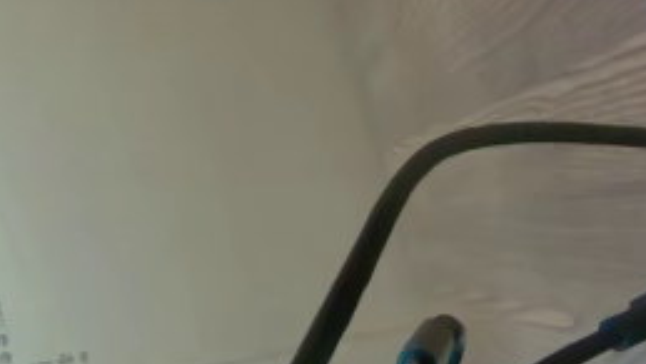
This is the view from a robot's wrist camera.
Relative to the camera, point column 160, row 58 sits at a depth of 1067 millimetres.
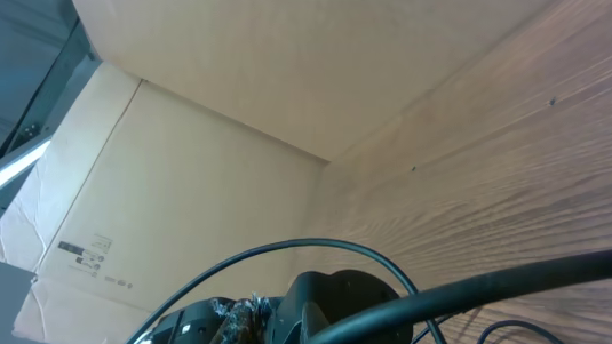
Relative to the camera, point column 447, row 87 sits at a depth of 662 millimetres.
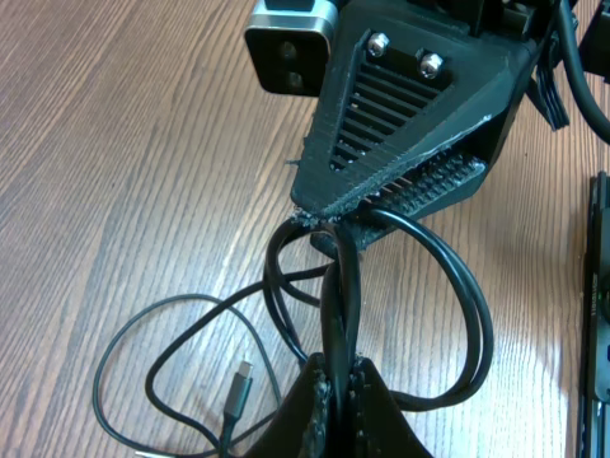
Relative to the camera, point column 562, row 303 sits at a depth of 409 millimetres.
